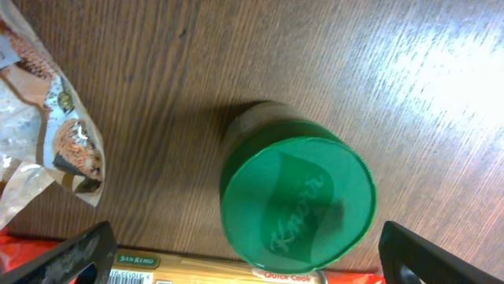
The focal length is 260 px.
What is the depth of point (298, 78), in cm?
17.2
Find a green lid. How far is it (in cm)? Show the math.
Position in the image: (298, 196)
Edge pixels: (231, 245), (352, 151)
Size in pixels = sqrt((352 - 231)^2 + (245 - 151)^2) = 153 px
Real size ≈ 6.4 cm
Distance = focal length * real size / size in pixels = 260 * 6.4 / 153 = 10.9 cm
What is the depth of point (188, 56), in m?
0.162
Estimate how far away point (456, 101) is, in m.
0.186
